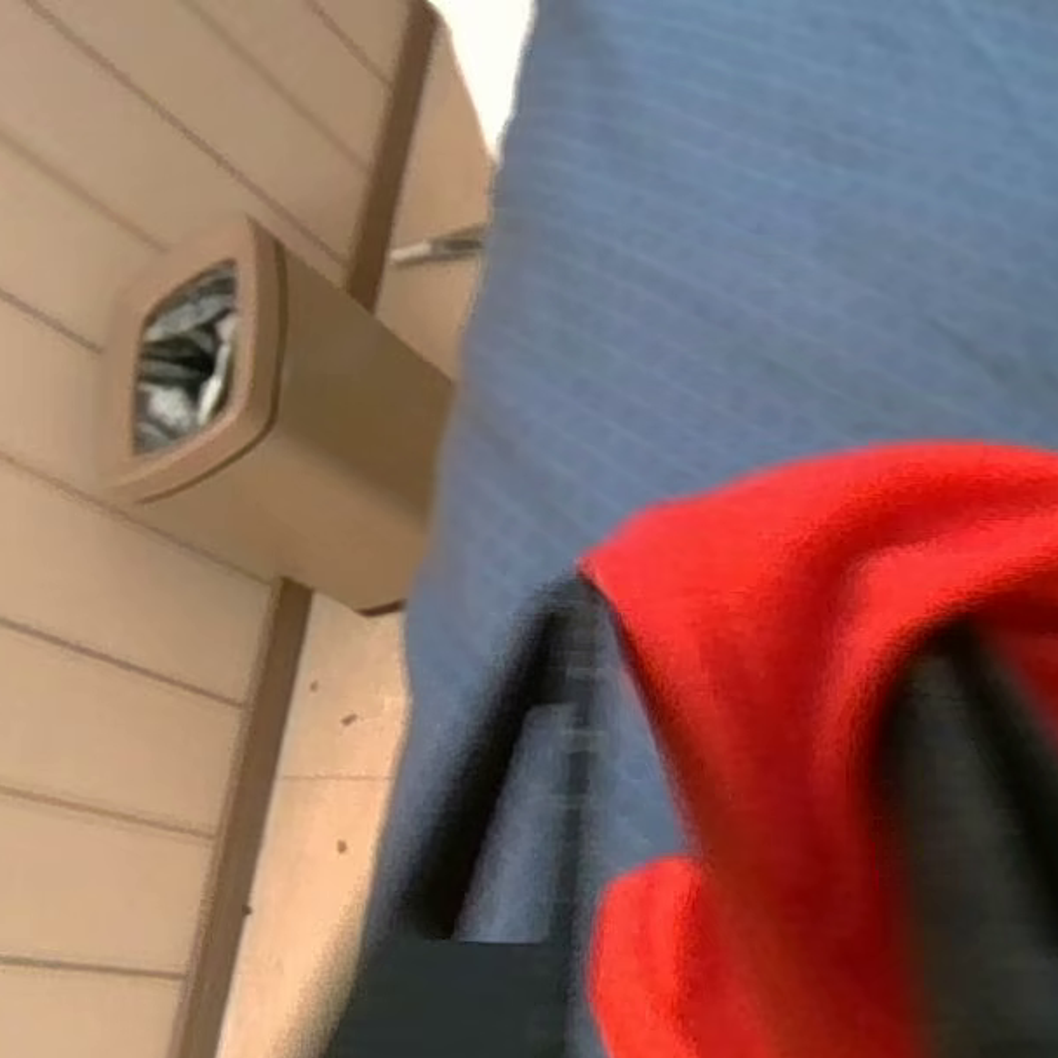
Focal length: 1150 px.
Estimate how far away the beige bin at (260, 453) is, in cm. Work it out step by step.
Physical span ≈ 24.9 cm
Edge pixels: (214, 552), (338, 289)
Apparent span = √((338 - 214)² + (552 - 289)²) = 291 px
Distance = focal length × physical span / apparent span = 1150 × 24.9 / 291 = 98.4 cm
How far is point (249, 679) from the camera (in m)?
1.091
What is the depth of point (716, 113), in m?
0.244
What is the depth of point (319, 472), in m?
0.905
